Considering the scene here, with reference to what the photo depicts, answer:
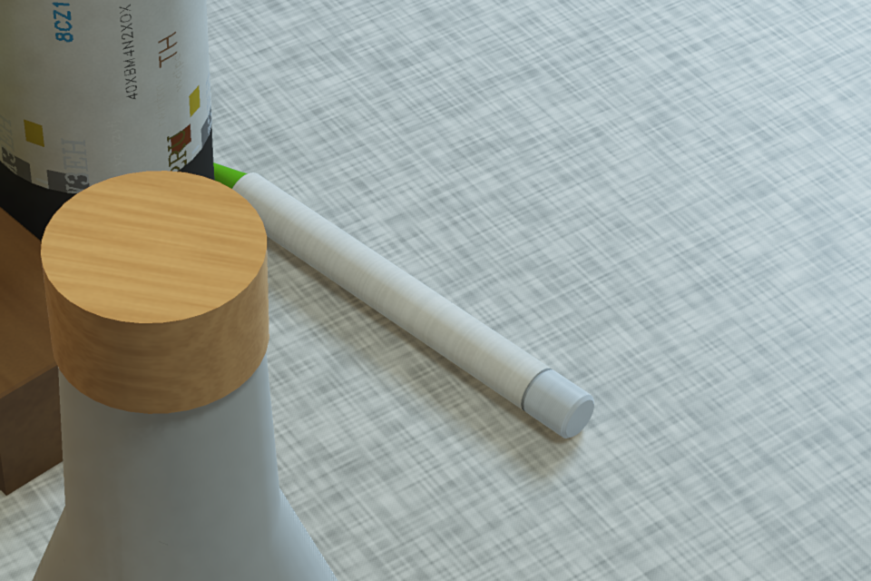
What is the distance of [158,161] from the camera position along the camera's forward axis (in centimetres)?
60.3

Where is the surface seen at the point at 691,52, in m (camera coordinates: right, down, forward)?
(0.080, -0.074, 0.719)

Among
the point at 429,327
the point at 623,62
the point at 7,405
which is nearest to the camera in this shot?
the point at 7,405

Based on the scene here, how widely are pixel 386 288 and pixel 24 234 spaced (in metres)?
0.10

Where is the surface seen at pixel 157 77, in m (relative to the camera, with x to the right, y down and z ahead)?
(-0.070, -0.054, 0.584)

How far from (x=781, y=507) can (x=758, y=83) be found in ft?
0.56

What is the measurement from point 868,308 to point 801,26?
127 millimetres

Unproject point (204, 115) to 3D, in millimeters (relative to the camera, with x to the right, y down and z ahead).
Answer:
(-61, -46, 613)

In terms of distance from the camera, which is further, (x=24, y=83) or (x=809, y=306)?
(x=809, y=306)

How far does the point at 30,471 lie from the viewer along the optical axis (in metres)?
0.58

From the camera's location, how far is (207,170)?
2.056 ft

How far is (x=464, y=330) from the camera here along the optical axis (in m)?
0.61

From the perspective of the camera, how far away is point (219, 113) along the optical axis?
0.69 metres

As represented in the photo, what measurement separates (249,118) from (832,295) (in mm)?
180

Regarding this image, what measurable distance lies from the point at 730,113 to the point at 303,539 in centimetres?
37.2

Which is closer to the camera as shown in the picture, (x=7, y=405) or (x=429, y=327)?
(x=7, y=405)

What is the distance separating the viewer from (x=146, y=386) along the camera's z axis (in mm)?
306

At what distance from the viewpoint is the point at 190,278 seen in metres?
0.30

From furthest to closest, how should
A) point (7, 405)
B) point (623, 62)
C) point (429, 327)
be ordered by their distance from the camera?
point (623, 62) → point (429, 327) → point (7, 405)

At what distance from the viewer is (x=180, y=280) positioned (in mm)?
304

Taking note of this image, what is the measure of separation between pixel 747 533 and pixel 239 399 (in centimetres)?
28.6

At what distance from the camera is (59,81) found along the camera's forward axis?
0.58m
